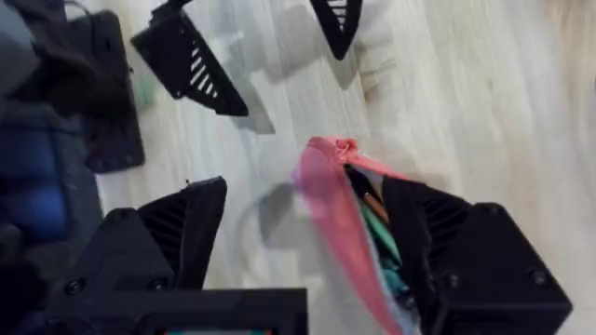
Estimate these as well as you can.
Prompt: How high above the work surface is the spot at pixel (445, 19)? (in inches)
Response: around 0.0 inches

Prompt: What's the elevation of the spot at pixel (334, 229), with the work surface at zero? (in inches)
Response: around 3.0 inches

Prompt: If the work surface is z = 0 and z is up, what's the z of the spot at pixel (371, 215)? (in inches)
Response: around 1.5 inches

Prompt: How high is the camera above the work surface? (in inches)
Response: around 16.4 inches

